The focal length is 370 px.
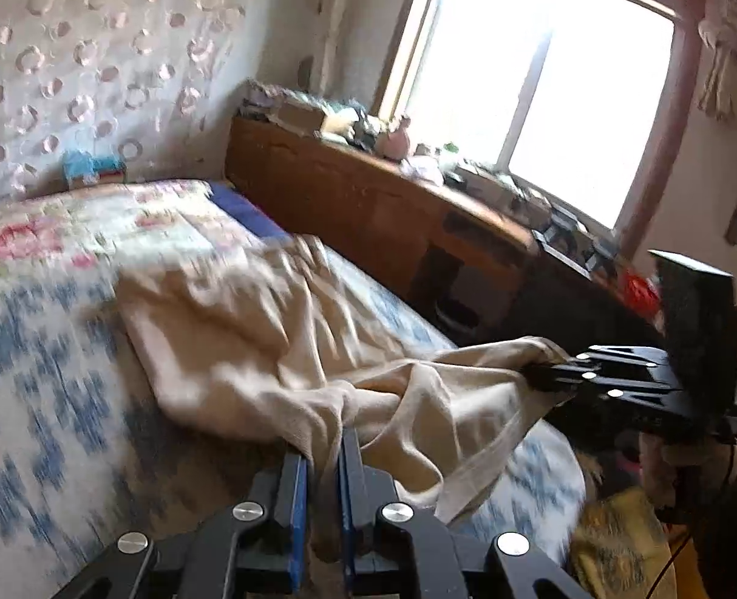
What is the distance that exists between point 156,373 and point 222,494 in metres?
0.098

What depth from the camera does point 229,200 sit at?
1.377 meters

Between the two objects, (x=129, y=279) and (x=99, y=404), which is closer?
(x=99, y=404)

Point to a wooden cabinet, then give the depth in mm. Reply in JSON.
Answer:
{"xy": [363, 196], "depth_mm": 1610}

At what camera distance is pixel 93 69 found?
1239 mm

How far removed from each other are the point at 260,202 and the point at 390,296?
172.5 centimetres

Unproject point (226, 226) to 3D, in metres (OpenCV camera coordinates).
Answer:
(-0.454, -0.246, 1.155)

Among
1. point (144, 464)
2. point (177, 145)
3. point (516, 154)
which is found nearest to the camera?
point (144, 464)

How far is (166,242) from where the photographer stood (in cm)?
94.6

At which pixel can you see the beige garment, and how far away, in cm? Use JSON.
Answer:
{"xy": [272, 354], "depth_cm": 26.1}

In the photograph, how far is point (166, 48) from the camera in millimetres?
1463

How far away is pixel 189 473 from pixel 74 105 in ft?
6.670

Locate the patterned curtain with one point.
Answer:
[30, 62]

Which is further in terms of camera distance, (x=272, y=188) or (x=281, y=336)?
(x=272, y=188)

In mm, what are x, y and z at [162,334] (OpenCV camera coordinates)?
(-158, 24, 260)

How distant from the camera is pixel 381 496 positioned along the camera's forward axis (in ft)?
0.261

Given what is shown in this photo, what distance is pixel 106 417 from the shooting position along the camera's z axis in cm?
20.1

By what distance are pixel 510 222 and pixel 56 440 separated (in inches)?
61.32

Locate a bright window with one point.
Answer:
[546, 81]

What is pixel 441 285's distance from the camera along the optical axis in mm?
1654

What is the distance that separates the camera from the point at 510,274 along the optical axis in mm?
1314
